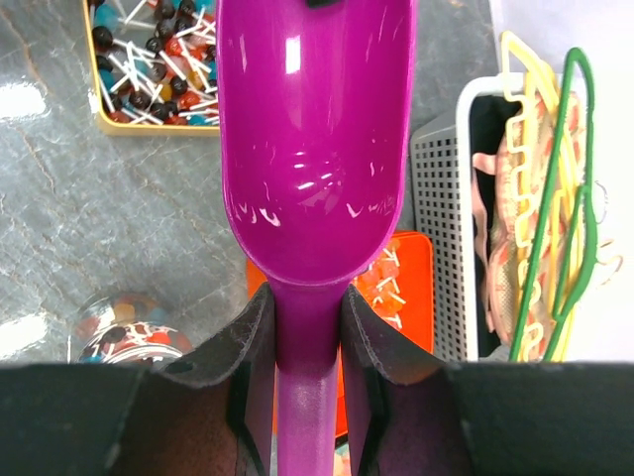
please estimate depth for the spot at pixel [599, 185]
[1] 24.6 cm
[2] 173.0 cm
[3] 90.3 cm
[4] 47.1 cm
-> [4] 47.1 cm
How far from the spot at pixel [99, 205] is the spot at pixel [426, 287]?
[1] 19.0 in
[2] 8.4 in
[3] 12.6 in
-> [3] 12.6 in
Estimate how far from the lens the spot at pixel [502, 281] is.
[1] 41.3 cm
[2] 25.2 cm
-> [1] 41.3 cm
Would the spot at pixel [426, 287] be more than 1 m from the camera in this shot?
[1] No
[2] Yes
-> [1] No
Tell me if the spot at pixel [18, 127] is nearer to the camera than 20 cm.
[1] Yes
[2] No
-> [2] No
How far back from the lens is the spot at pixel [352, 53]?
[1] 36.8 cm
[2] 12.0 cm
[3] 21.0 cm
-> [2] 12.0 cm
